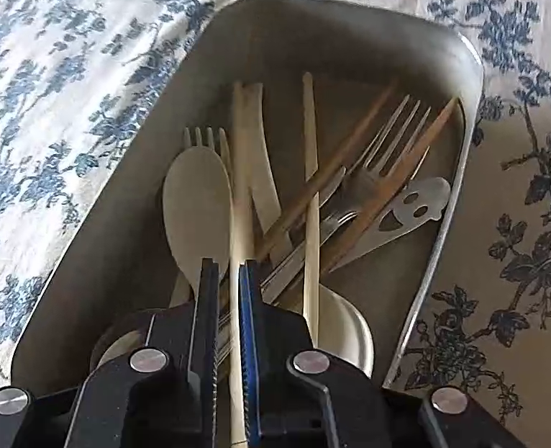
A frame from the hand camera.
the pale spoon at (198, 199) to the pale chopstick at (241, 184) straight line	20 millimetres.
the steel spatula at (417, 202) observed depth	180 millimetres.
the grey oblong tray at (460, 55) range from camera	160 millimetres.
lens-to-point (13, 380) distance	137 millimetres.
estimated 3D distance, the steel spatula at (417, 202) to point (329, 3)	95 millimetres.
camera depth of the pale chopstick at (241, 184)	186 millimetres.
